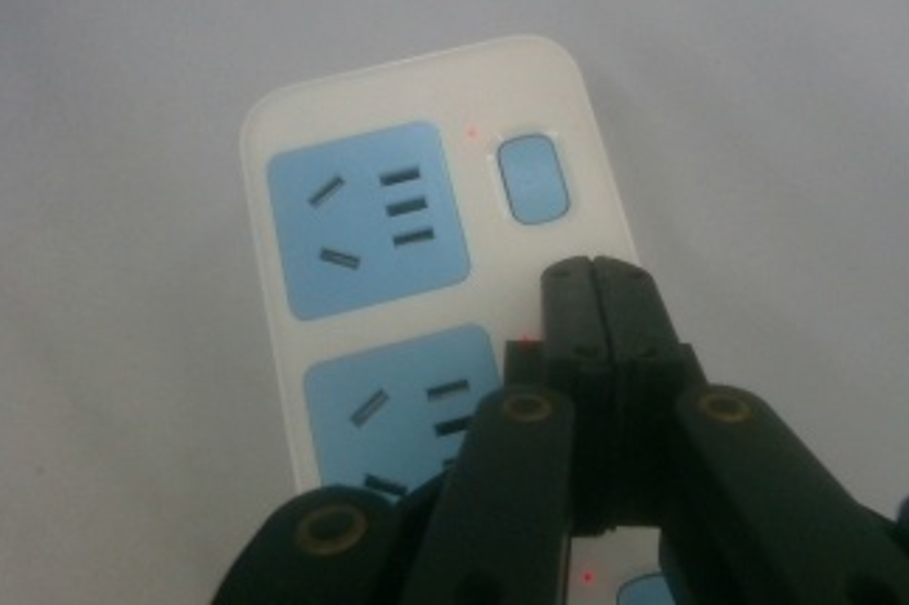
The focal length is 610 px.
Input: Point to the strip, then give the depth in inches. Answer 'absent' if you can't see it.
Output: (406, 85), 4.9 in
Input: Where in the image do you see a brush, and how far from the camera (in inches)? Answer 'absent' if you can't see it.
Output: absent
